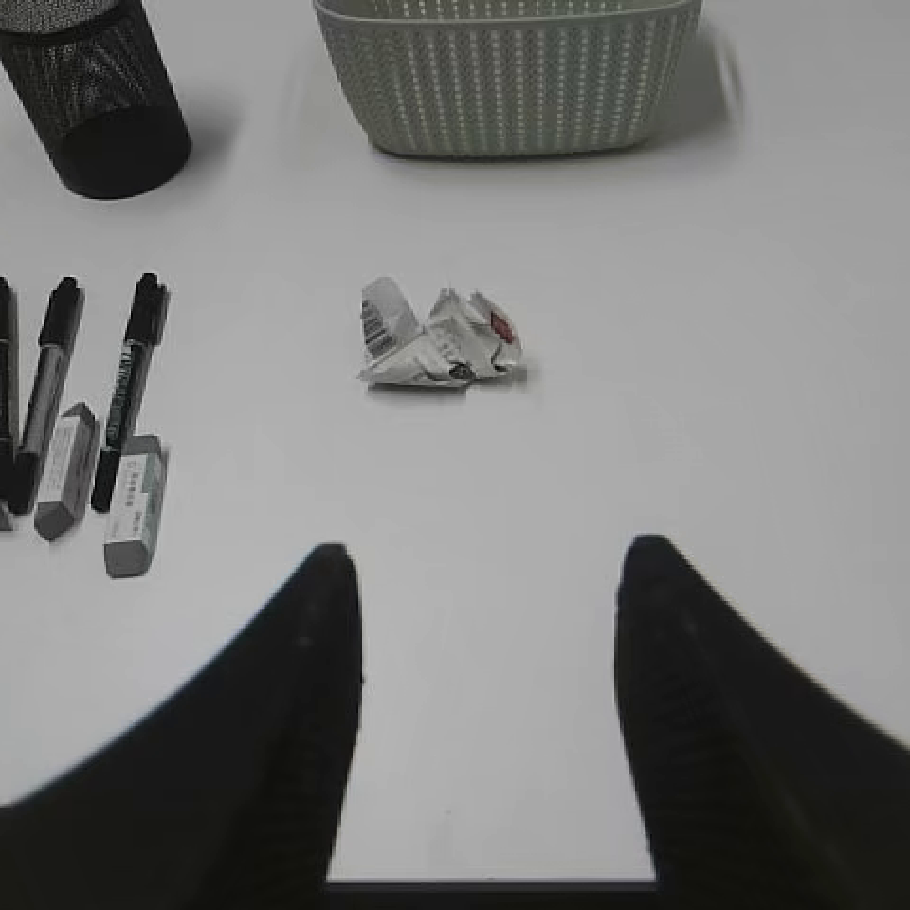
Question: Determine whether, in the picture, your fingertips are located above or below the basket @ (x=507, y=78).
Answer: Below.

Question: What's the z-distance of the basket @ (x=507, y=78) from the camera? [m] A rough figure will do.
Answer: Around 0.46m.

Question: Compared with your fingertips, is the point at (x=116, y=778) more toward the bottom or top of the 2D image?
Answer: Bottom.

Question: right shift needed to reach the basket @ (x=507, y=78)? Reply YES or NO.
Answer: YES.

